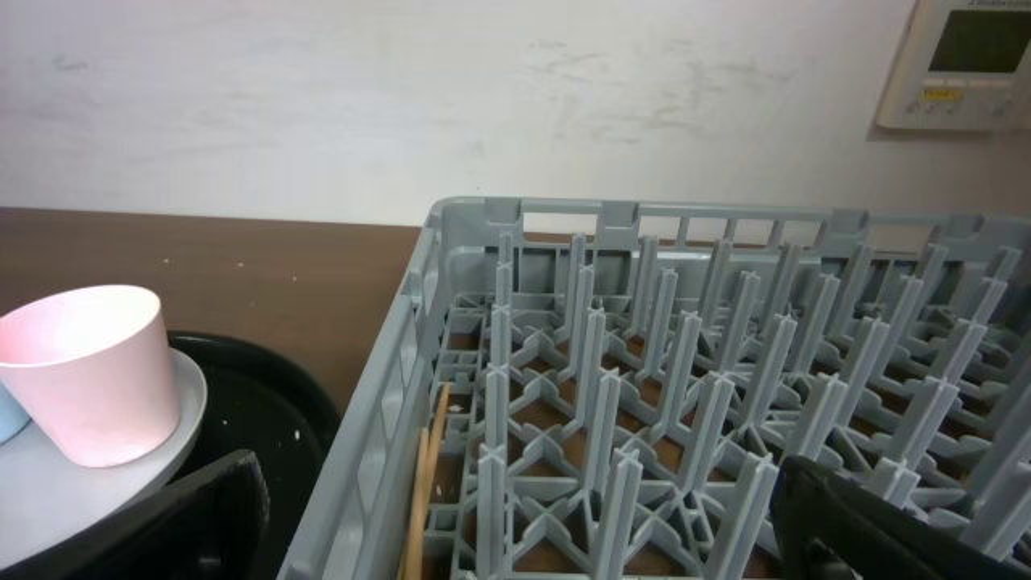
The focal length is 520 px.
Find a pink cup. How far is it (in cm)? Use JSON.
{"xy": [87, 377], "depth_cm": 25.5}
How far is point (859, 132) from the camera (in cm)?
54.9
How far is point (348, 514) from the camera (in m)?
0.188
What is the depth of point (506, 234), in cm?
44.7
